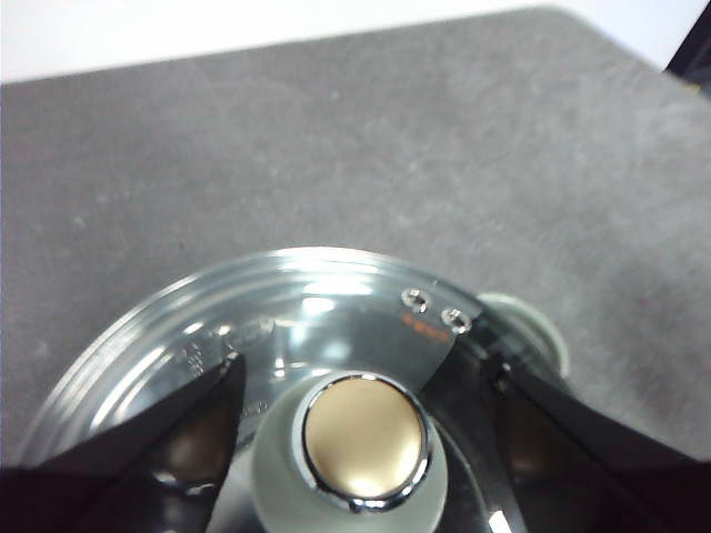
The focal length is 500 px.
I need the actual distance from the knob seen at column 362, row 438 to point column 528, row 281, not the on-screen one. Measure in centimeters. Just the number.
35.2
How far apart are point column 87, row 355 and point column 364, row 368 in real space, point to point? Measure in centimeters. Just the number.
13.7
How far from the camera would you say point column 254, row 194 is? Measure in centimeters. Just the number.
48.2
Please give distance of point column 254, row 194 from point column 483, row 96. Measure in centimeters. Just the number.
35.7
